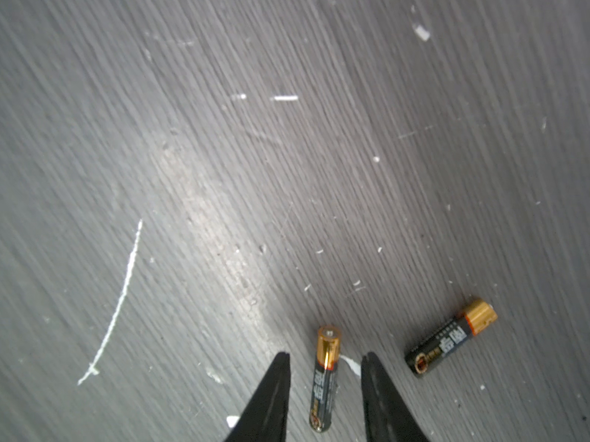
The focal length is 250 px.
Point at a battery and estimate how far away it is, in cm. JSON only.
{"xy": [473, 319], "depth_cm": 10.6}
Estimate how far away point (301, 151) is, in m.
0.101
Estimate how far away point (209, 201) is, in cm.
10.3
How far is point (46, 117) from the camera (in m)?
0.096
